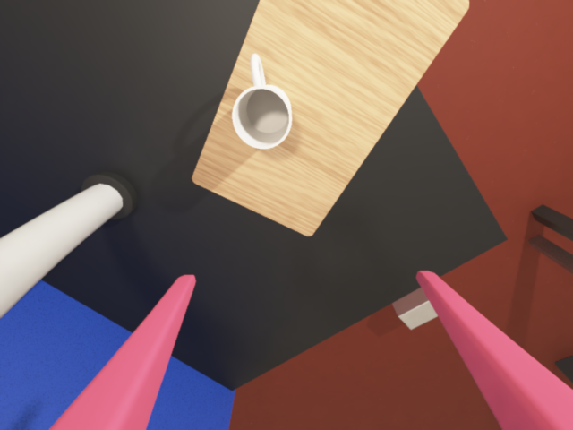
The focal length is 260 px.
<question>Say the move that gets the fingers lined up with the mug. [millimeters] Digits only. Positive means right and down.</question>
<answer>[-38, -8]</answer>
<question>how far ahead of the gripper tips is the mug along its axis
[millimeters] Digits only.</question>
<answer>364</answer>
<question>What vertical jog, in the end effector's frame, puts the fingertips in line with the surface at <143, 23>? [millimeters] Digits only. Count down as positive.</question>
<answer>-123</answer>
